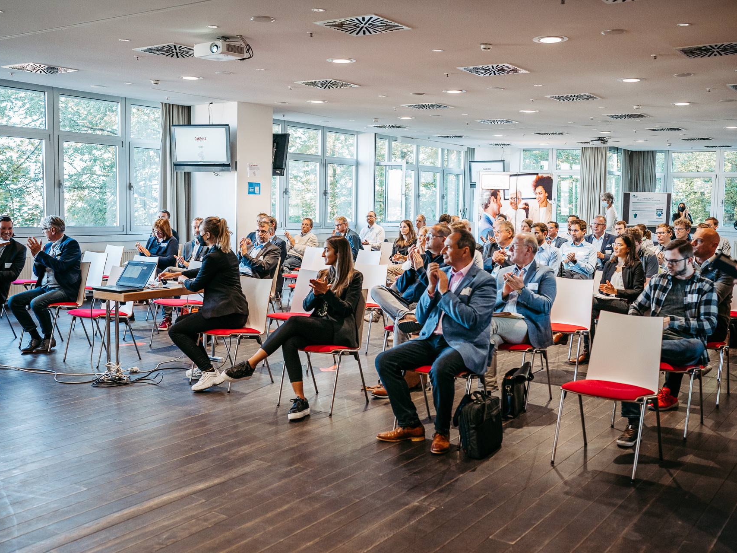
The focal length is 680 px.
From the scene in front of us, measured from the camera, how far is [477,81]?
883 cm

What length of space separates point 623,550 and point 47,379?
190 inches

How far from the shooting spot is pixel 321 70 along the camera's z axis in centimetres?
825

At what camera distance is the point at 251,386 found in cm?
576

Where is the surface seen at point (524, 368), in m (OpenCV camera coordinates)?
(1.13, 0.66, 4.94)

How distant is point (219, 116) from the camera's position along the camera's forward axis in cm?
1138

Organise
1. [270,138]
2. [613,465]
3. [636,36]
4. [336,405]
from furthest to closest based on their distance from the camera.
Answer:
[270,138], [636,36], [336,405], [613,465]

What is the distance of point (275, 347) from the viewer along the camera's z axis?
5.04m

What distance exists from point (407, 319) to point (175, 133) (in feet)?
23.5

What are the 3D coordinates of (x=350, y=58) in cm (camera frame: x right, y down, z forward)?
(-20, -239, 749)

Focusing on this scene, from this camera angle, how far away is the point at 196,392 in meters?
5.54

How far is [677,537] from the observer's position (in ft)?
10.4

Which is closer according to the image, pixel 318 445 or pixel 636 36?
pixel 318 445

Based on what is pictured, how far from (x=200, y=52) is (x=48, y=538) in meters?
4.95

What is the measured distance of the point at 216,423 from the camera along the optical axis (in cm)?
474

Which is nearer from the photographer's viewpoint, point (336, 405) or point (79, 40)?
point (336, 405)

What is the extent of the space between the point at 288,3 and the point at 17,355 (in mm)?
4293

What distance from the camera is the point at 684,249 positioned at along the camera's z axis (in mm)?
4607

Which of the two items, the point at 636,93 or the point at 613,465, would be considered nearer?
the point at 613,465

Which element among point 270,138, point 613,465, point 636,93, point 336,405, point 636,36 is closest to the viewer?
point 613,465

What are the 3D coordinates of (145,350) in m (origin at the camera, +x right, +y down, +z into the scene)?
(-2.33, 0.77, 7.10)

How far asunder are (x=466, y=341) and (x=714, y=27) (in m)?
3.84

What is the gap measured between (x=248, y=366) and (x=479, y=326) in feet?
6.36
